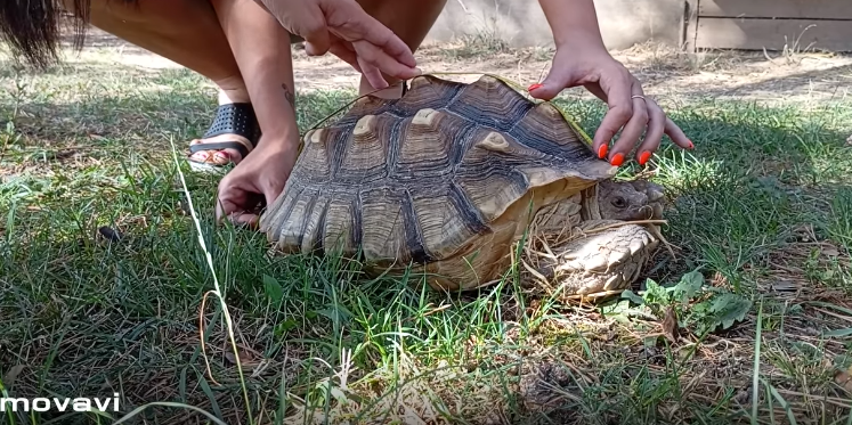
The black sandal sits 1.23 m from the camera.
